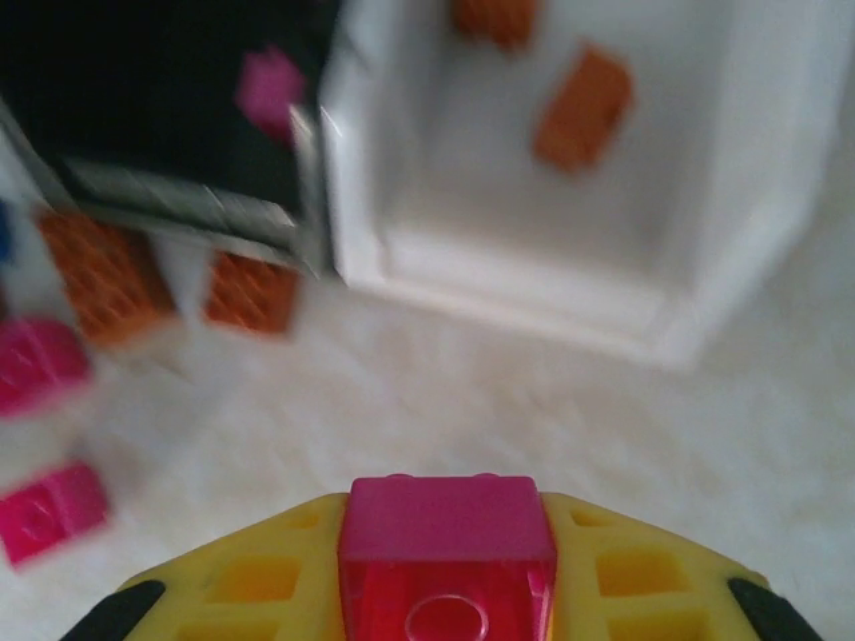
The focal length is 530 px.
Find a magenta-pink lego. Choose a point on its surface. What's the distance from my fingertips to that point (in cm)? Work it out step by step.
Where the fingertips would meet: pixel (431, 524), depth ≈ 9.3 cm
Magenta-pink lego: pixel (448, 534), depth ≈ 7.5 cm
Forward = object depth - fingertip depth = 7.5 - 9.3 = -1.8 cm
Right of the fingertips ≈ 0.2 cm
Down from the fingertips ≈ -0.5 cm
Distance = sqrt(forward^2 + right^2 + down^2) = sqrt((-1.8)^2 + 0.2^2 + (-0.5)^2) = 1.9 cm
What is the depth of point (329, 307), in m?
0.217
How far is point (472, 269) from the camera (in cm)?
17.0
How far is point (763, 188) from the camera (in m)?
0.125
